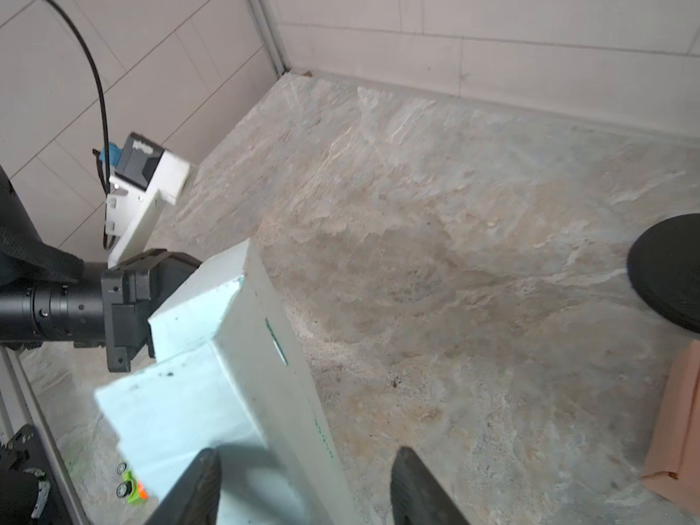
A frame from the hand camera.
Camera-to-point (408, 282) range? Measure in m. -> 0.434 m
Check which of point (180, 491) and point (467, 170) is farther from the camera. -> point (467, 170)
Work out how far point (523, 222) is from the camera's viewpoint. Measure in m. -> 0.443 m
